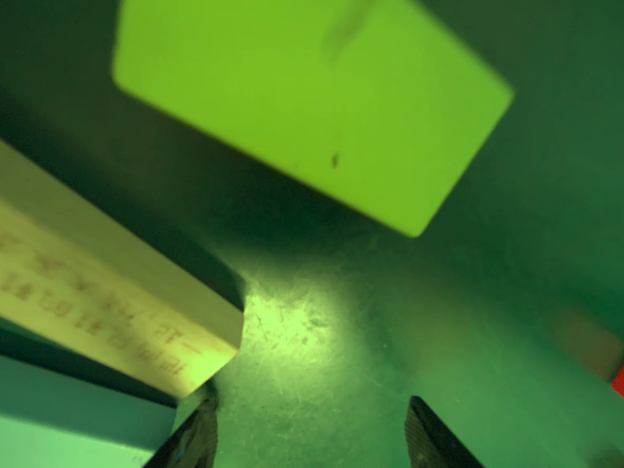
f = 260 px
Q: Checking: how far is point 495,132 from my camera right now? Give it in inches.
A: 2.5
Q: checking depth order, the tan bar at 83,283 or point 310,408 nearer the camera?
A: tan bar at 83,283
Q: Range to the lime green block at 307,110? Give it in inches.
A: 2.2
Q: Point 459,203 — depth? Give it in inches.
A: 2.8
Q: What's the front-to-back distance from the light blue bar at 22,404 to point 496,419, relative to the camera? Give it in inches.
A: 2.1
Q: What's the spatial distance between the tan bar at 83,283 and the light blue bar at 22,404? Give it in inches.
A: 2.1
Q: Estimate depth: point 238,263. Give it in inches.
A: 2.8
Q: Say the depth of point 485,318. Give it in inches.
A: 3.6
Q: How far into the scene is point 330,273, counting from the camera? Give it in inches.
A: 3.0
